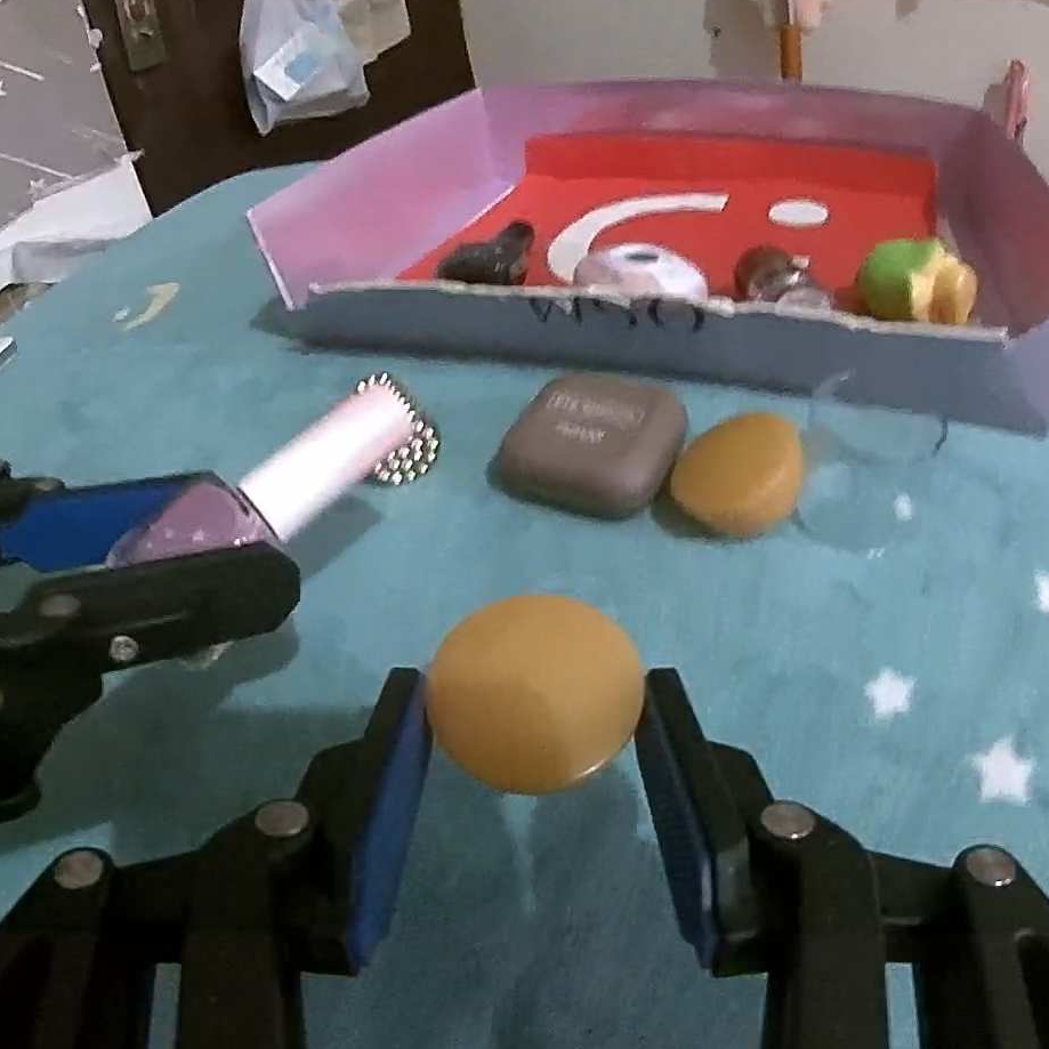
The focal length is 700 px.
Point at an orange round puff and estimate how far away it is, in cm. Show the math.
Location: (535, 708)
Edges: (459, 767), (610, 617)
Size in pixels = sqrt((610 - 459)^2 + (767 - 617)^2) = 213 px
Physical size: about 3.7 cm
Depth = focal length * physical size / size in pixels = 700 * 3.7 / 213 = 12.2 cm
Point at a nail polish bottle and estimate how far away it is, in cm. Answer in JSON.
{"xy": [256, 514], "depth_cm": 13.9}
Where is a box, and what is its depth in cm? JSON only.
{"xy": [1021, 377], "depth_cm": 17.8}
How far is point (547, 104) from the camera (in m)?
0.388
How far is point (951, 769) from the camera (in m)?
0.126
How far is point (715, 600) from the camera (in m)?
0.173
